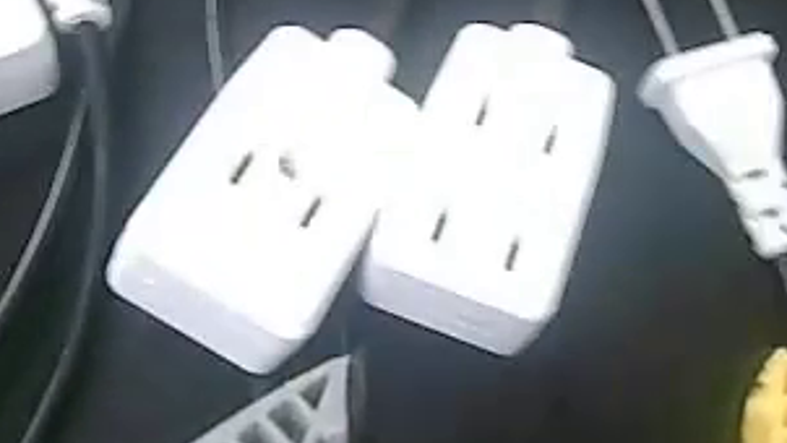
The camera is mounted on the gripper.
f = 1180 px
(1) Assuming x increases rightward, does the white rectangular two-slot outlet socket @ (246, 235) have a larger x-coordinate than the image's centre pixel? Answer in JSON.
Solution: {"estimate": "no"}
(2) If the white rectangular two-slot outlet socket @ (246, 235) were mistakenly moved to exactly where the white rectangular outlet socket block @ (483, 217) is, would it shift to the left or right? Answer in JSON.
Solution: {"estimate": "right"}
